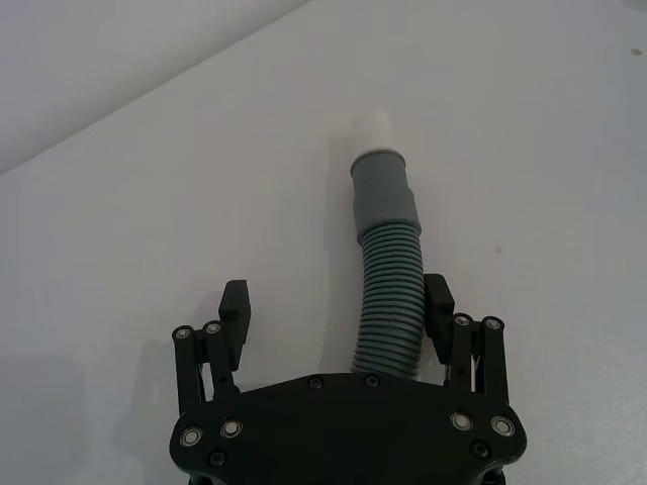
How much further from the camera does the surface at (614, 118) appear to be than the surface at (376, 224)? Looks like 6.1 cm.
Tell me the distance between the surface at (614, 118) and the surface at (560, 402). I'd say 16.6 cm.
Checking: how far is the surface at (376, 224) from the surface at (549, 424)? My estimate is 10.1 cm.
Report the depth value at the surface at (618, 469). That's 14.2 cm.
Estimate depth: the surface at (326, 320). About 18.1 cm.
Compute the depth of the surface at (550, 403) in camera coordinates. Depth: 15.4 cm.
